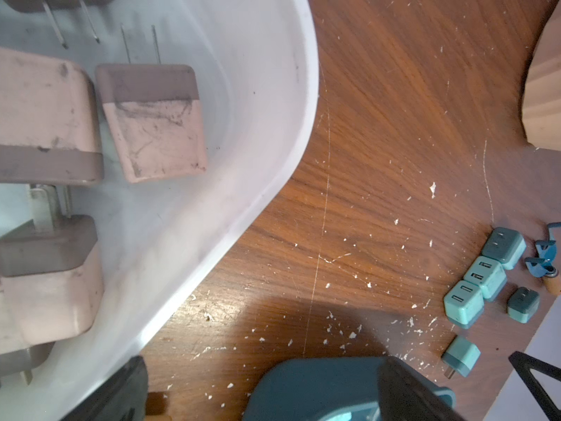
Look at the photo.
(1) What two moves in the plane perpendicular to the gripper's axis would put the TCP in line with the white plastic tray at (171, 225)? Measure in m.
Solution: 0.051 m to the left, 0.023 m up
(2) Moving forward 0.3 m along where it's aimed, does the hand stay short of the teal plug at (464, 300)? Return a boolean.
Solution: false
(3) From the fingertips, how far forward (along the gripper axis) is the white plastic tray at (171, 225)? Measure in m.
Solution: 0.060 m
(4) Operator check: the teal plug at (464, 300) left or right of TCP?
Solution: right
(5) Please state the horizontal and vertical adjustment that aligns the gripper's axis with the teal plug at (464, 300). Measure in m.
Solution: 0.261 m to the right, 0.131 m down
